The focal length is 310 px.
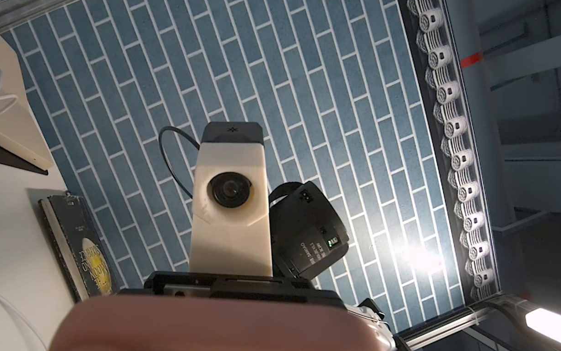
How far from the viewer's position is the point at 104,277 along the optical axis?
506 millimetres

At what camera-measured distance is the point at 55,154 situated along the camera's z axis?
604mm

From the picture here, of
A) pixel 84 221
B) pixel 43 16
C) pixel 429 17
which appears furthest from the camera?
pixel 429 17

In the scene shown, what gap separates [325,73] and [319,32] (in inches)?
3.41

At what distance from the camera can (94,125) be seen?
628 millimetres

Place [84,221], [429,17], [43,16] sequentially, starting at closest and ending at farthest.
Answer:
1. [84,221]
2. [43,16]
3. [429,17]

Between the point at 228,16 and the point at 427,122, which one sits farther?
the point at 427,122

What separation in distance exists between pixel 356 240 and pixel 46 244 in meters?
0.688

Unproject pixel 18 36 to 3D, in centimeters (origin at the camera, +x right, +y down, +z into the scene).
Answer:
(-54.7, -27.6, 57.6)

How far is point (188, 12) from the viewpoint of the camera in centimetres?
68.5

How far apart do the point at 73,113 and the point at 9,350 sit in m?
0.495

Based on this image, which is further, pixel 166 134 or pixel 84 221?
pixel 166 134

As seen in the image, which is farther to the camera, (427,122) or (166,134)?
(427,122)

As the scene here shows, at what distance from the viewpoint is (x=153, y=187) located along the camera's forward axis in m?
0.671

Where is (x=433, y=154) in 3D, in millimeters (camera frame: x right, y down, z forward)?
(371, -41, 884)

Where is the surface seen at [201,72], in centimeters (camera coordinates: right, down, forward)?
(-18.3, -21.5, 69.8)

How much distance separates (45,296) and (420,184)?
0.856 meters

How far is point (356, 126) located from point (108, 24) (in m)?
0.607

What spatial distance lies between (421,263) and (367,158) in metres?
0.308

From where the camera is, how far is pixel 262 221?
122mm

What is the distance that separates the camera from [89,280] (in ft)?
1.443

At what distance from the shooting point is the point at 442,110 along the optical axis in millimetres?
867

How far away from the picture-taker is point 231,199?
12.1 cm
